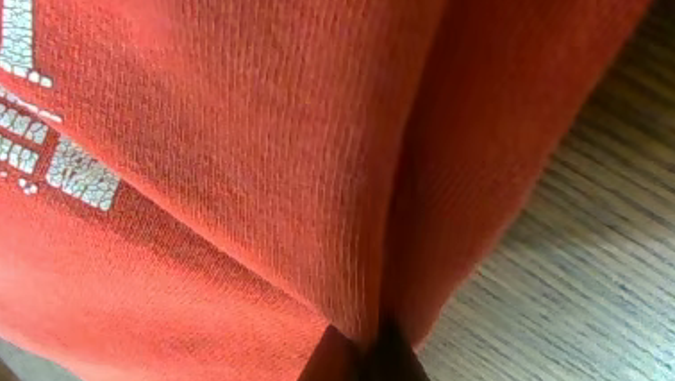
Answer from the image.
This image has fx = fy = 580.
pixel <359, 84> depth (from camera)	0.08 m
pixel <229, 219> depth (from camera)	0.09 m
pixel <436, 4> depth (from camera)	0.07 m
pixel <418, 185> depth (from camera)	0.08 m
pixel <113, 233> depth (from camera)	0.11 m
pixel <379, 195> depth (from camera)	0.08 m
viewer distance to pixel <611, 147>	0.08 m
